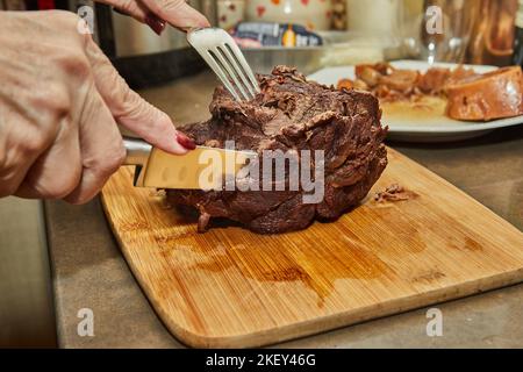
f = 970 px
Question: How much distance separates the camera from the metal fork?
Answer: 75.8 cm

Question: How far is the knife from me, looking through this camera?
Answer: 70.6 cm

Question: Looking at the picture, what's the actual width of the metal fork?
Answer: 2.6 cm

